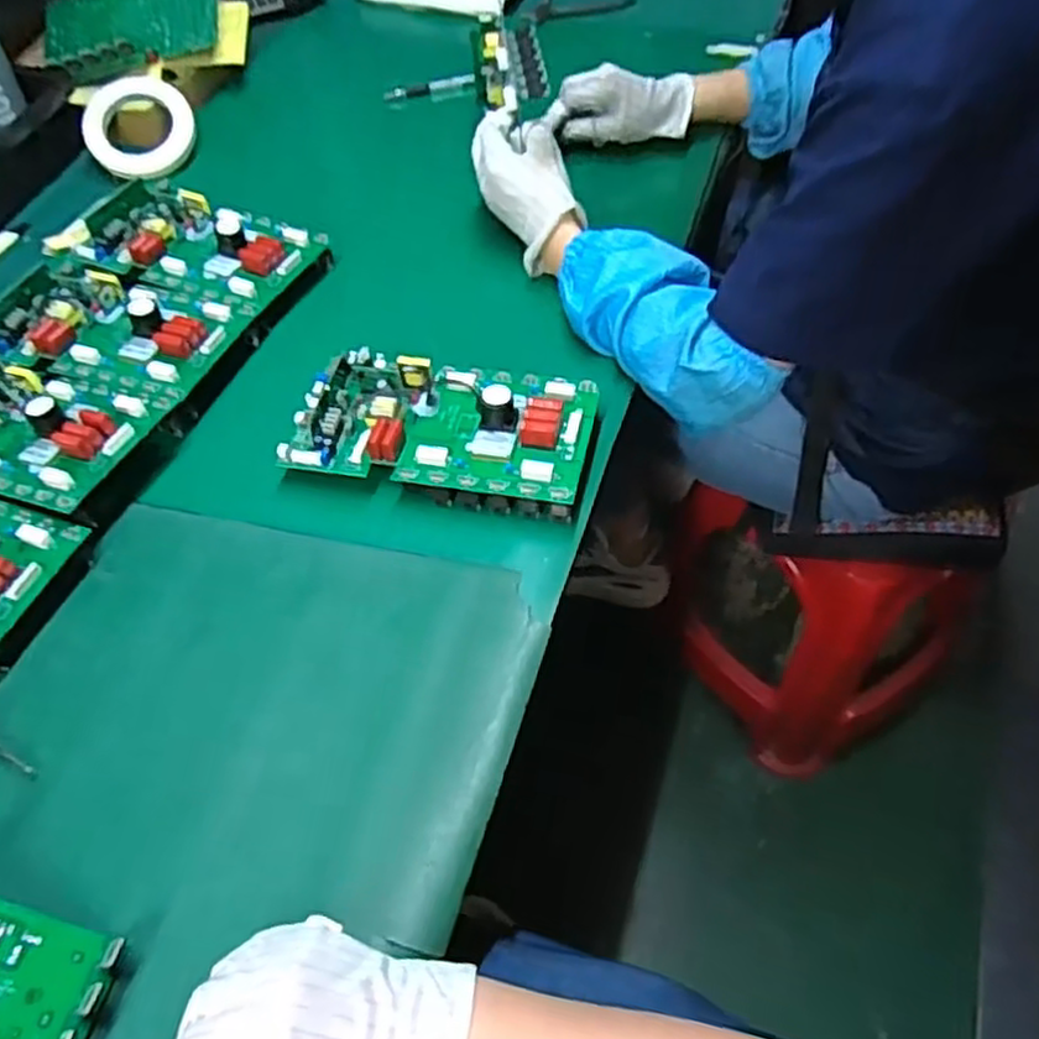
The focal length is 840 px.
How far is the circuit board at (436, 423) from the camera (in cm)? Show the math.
Edges: (298, 408), (591, 453)
Actual span ~ 22.7 cm
Apparent span = sqrt((591 - 298)**2 + (453 - 408)**2) = 296 px
Depth = focal length * actual span / apparent span = 840 * 22.7 / 296 = 64.4 cm
